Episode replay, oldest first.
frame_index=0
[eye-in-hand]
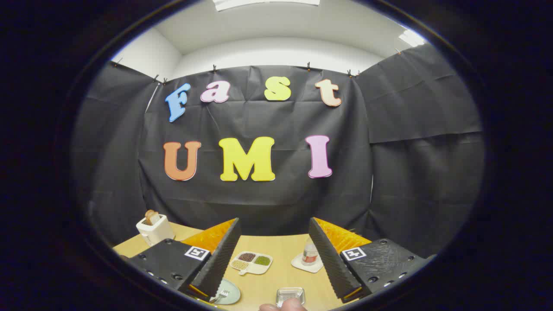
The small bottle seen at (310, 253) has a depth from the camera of 0.37m.
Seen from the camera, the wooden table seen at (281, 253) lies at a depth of 0.50m.
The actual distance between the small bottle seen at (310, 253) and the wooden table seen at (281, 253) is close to 0.21m.
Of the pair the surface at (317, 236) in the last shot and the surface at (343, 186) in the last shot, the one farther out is the surface at (343, 186) in the last shot.
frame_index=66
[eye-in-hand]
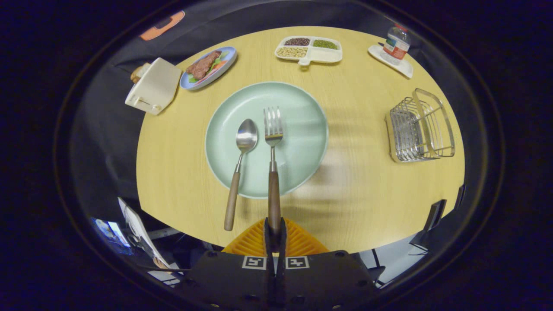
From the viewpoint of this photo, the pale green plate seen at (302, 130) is 0.21m away.
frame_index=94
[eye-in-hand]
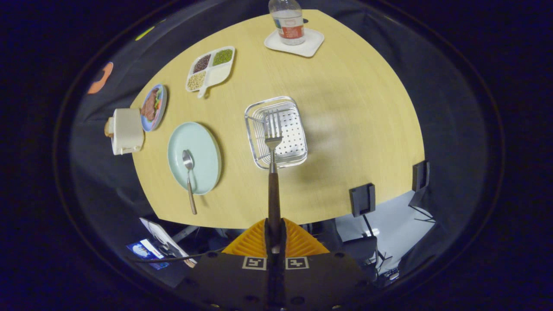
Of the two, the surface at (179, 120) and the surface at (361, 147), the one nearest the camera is the surface at (361, 147).
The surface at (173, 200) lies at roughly 0.38m from the camera.
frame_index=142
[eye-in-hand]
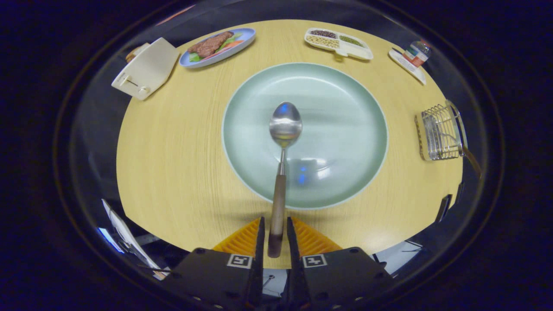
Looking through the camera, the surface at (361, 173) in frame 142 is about 0.14m away.
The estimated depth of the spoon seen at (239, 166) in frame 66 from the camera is 0.20m.
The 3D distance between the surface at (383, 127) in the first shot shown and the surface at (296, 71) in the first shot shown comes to 0.80m.
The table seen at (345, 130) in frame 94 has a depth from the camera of 0.25m.
